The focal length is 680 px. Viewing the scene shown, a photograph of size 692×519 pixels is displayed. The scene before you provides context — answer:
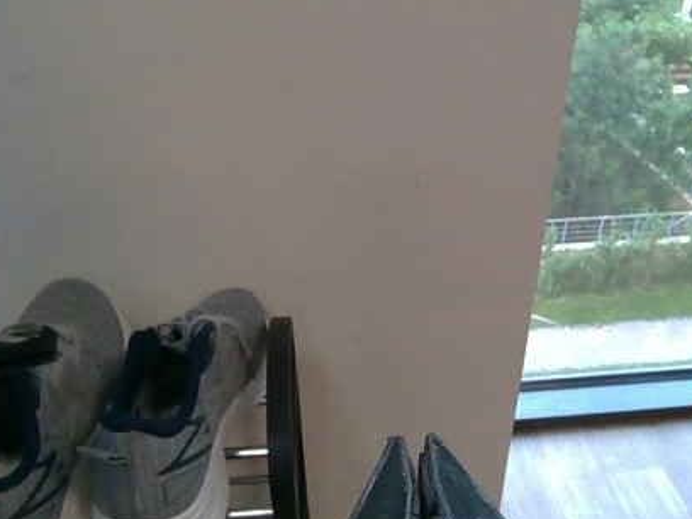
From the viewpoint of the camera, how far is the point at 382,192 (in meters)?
0.576

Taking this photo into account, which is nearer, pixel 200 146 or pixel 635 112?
pixel 200 146

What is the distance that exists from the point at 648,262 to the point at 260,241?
2.836 feet

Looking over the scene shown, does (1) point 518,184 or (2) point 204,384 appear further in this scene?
(1) point 518,184

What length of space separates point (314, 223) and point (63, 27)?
0.237 m

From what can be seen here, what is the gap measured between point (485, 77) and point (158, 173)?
0.272 meters

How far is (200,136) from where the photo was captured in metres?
0.542

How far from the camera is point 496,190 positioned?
584 millimetres

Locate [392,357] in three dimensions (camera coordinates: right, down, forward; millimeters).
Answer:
(45, 95, 653)

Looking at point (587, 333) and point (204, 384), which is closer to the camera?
point (204, 384)

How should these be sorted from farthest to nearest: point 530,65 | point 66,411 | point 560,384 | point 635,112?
point 560,384
point 635,112
point 530,65
point 66,411

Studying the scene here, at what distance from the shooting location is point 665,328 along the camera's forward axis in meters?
1.273

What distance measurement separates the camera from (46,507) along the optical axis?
1.250 ft

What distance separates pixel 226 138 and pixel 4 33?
17.1cm

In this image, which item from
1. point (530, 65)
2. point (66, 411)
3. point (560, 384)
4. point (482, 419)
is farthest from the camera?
point (560, 384)

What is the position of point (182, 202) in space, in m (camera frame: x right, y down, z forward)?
(-0.134, -0.046, 0.564)

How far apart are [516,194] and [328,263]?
0.175 m

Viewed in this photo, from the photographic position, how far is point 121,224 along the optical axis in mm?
569

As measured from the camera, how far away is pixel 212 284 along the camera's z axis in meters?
0.597

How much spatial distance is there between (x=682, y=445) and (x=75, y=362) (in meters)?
1.177

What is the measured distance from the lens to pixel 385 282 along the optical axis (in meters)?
0.615

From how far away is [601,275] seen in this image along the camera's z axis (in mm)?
1203

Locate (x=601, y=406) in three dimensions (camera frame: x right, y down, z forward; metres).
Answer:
(0.505, 0.290, 1.304)
